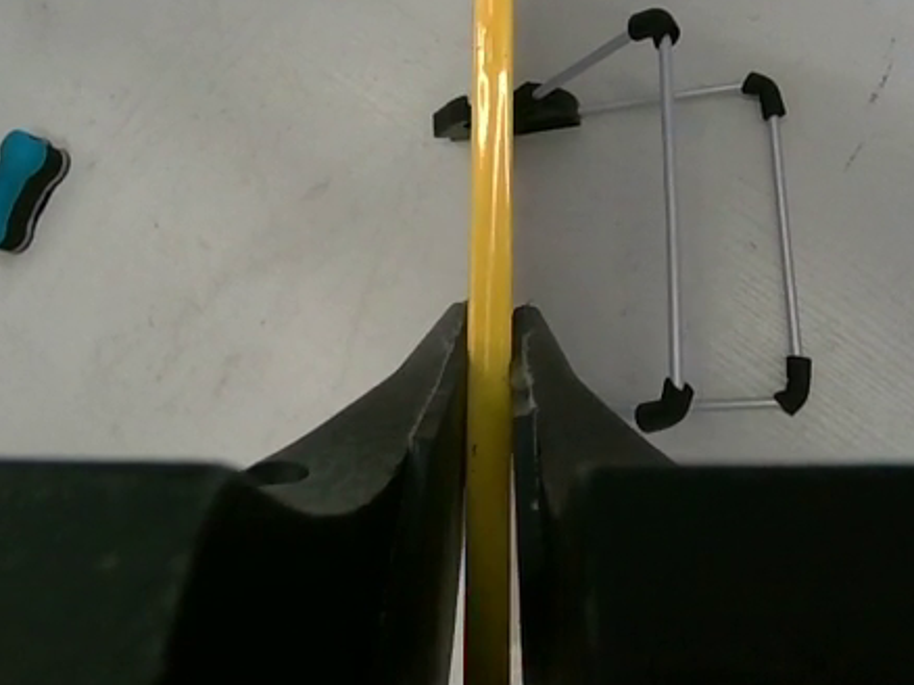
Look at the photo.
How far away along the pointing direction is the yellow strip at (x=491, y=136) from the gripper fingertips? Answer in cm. about 0.8 cm
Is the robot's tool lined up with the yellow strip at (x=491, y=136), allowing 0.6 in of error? no
